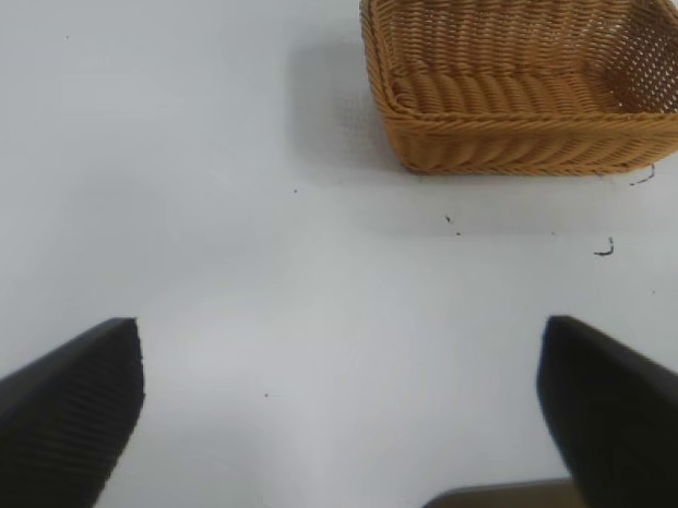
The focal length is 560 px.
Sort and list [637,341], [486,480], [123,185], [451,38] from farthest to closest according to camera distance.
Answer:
[451,38] > [123,185] > [637,341] > [486,480]

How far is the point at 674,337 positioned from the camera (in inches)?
13.52

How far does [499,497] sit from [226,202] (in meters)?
0.246

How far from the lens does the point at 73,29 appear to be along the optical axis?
0.488 metres

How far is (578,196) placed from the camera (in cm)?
40.5

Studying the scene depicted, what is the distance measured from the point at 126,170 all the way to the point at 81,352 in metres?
0.327

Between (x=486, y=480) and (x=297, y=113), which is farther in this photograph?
(x=297, y=113)

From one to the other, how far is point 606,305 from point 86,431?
0.329 meters

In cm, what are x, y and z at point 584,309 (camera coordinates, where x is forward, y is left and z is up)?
(35.2, -15.3, -3.4)

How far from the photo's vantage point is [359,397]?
314 millimetres

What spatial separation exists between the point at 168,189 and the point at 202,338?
0.120 m

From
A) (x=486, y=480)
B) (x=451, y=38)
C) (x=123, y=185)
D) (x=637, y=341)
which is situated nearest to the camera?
(x=486, y=480)

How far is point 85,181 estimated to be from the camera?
395mm

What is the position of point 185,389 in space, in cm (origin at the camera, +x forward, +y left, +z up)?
(31.4, 8.4, -7.4)

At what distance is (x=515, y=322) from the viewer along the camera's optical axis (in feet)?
1.133

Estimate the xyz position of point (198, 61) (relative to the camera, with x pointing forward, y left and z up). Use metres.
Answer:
(0.473, 0.118, 0.162)

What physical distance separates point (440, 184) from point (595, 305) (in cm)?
13.1

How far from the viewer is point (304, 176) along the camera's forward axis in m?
0.407

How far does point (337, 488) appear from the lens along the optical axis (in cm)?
28.7

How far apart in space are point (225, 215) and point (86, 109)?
0.153 m

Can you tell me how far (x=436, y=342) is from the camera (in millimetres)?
334

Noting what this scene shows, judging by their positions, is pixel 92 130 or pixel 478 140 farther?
pixel 92 130

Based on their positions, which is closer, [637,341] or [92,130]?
[637,341]
